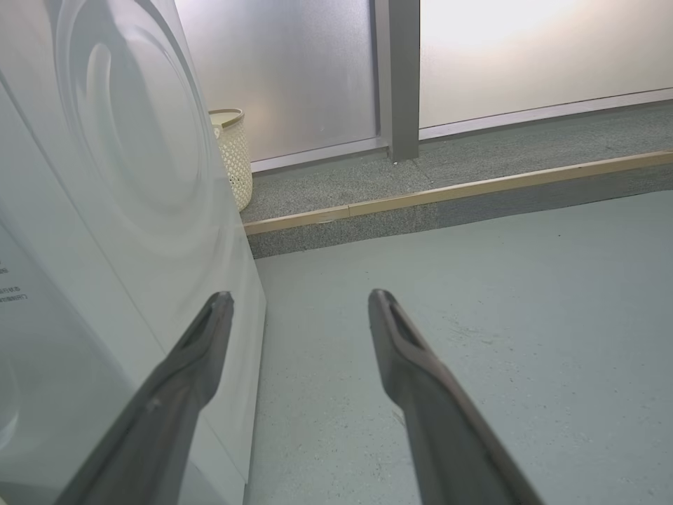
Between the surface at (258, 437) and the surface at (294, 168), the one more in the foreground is the surface at (258, 437).
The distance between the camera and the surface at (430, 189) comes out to 97.7 cm.
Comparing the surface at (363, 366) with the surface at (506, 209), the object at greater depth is the surface at (506, 209).
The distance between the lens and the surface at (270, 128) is 110.3 cm.
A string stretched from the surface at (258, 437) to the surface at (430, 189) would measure 74.2 cm.
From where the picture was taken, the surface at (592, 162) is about 98.4 cm away.
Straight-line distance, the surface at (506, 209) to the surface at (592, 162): 24.9 cm.
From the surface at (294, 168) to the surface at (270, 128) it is 15.2 cm.
